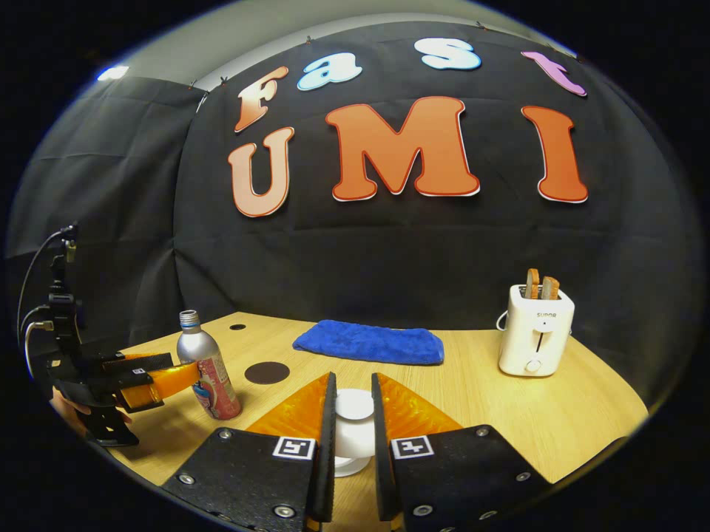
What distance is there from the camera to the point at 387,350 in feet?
1.668

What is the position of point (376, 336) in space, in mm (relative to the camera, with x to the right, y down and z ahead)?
(55, 207, 586)

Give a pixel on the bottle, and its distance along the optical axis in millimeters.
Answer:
(208, 369), 238 millimeters

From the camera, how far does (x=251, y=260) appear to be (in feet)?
2.655

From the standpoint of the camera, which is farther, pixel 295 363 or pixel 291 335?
pixel 291 335

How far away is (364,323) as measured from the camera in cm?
69.8

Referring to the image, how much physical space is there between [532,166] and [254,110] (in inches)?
39.22

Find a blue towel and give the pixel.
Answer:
(369,342)

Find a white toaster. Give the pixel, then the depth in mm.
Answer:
(535, 331), 304 mm

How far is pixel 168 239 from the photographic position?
865mm

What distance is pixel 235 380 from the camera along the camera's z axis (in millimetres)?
394

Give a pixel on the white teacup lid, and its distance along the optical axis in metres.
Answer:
[354, 405], 0.110 metres

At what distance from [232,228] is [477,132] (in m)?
0.890

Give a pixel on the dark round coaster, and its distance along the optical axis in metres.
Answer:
(267, 372), 0.438 metres

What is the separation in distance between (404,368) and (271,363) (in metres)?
0.302

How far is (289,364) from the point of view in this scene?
482 mm

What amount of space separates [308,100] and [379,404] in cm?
90.0

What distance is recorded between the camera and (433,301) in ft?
1.988

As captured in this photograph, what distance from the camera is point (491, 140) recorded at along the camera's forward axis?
433mm

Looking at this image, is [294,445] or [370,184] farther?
[370,184]

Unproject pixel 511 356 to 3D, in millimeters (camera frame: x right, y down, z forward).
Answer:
(294, 189, 342)

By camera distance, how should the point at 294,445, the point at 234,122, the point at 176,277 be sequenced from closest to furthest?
the point at 294,445
the point at 234,122
the point at 176,277
